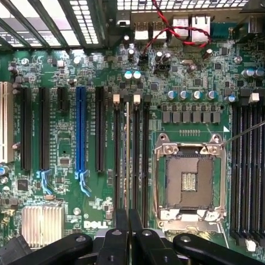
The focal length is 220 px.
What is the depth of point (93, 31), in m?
0.20
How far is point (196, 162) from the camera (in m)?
0.23
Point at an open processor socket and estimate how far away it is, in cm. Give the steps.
Location: (188, 181)
Opposite edges: (152, 181), (225, 183)
Size in the image = √((225 − 152)² + (183 − 181)²) = 73 px
True size ≈ 7.7 cm
Distance = focal length × true size ÷ size in the image = 220 × 7.7 ÷ 73 = 23.2 cm
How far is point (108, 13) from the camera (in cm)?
20.0
